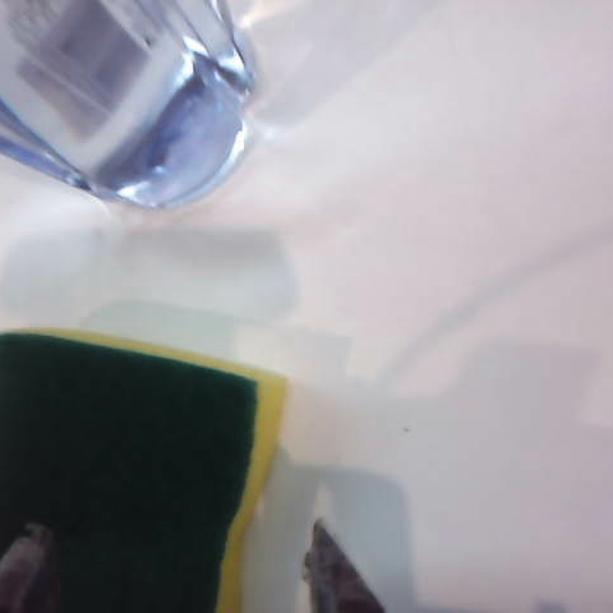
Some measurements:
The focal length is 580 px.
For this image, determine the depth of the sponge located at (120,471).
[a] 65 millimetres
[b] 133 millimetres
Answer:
[b] 133 millimetres
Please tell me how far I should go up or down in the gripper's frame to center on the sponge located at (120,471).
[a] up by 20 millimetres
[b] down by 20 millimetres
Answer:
[b] down by 20 millimetres
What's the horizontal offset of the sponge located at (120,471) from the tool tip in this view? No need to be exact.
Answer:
left by 19 millimetres
